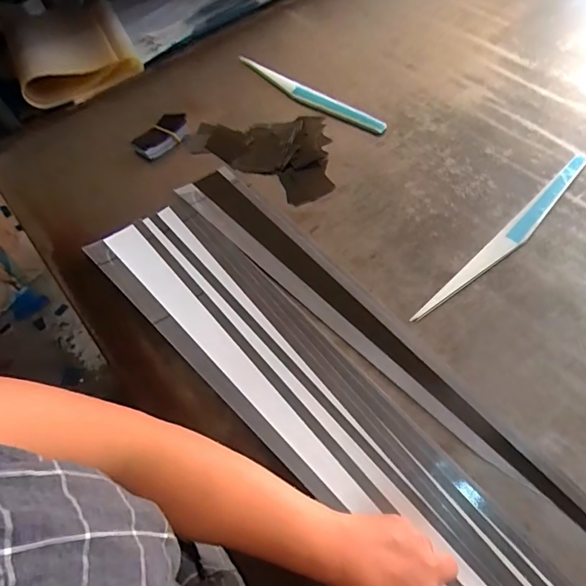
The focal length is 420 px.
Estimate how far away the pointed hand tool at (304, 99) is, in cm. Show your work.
Opposite edges: (239, 59), (387, 127)
Real span across the view ≈ 29.9 cm
Span in the image = √((387 − 239)² + (127 − 59)²) = 163 px
Distance = focal length × real span ÷ span in the image = 420 × 29.9 ÷ 163 = 77.0 cm
